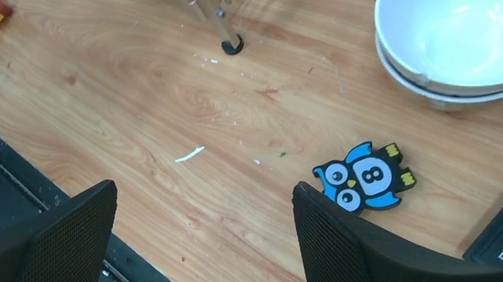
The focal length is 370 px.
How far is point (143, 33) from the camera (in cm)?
45.2
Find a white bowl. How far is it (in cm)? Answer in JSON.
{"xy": [479, 3], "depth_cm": 26.1}
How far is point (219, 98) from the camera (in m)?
0.384
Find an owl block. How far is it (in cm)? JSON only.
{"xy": [363, 180], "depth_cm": 29.1}
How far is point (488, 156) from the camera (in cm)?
28.1
